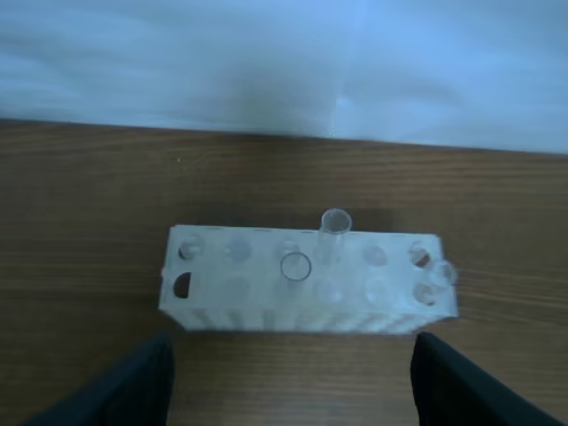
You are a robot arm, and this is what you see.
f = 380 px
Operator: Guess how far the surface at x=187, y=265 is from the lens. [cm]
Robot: Roughly 23.9 cm from the viewpoint.
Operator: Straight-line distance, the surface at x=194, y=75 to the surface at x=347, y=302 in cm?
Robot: Looks like 22.7 cm.
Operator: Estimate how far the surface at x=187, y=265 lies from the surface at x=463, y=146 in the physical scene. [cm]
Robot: Estimated: 31.1 cm.
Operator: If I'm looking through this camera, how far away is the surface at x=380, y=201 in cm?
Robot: Roughly 36.7 cm from the viewpoint.
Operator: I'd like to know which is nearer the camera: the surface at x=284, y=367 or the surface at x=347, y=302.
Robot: Looks like the surface at x=347, y=302.
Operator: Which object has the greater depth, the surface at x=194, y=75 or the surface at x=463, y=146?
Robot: The surface at x=463, y=146 sits farther back.
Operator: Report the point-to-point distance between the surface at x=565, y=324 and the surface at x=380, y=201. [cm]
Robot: About 19.0 cm, straight-line.
